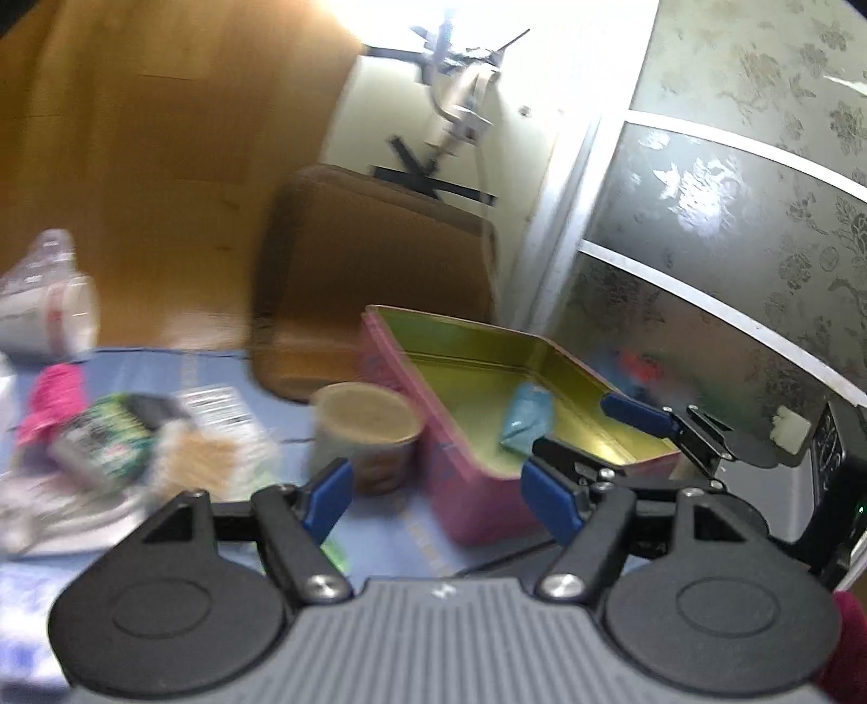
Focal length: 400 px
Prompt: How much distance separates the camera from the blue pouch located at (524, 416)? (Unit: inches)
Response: approx. 17.2 inches

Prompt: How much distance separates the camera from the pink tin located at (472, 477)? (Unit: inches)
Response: approx. 10.2 inches

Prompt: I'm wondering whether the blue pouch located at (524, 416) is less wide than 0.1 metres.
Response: yes

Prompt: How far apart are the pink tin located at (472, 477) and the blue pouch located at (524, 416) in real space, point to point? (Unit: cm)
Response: approx. 19.4 centimetres

